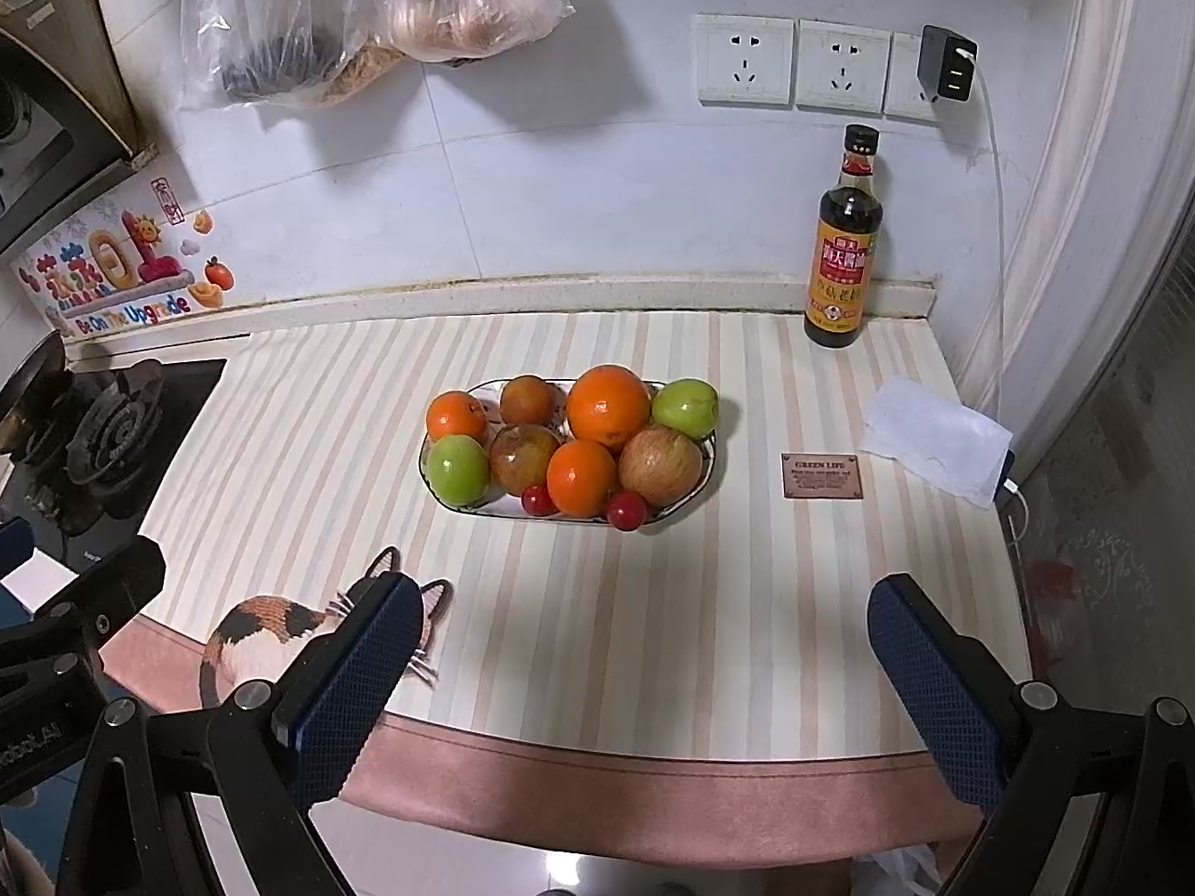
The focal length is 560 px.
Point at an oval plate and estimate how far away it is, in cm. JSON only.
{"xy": [470, 507], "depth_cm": 45.4}
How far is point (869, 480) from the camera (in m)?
0.47
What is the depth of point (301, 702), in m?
0.07
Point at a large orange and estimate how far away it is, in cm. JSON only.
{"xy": [609, 405], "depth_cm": 45.3}
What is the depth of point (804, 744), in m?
0.34
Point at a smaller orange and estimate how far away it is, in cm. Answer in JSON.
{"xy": [583, 478], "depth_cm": 42.2}
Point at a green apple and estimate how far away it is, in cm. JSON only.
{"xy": [685, 407], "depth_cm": 45.6}
